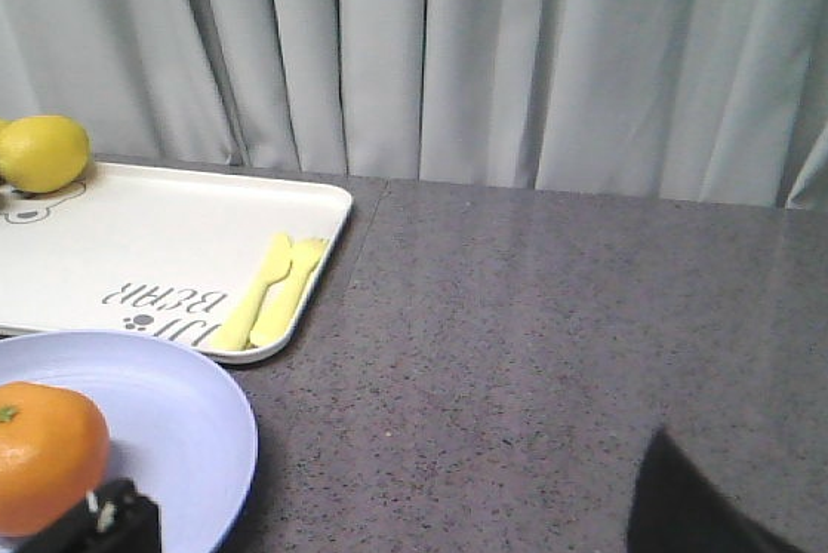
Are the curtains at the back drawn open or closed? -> Drawn closed
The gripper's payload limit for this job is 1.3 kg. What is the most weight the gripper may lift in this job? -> 1.3 kg
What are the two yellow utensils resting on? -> The cream-coloured tray
Give the lateral move that would center the gripper on the plate located at x=188, y=417. No need to be exact. -> 4 inches left
camera to the plate located at x=188, y=417 distance pls
No need to be exact. -> 16 inches
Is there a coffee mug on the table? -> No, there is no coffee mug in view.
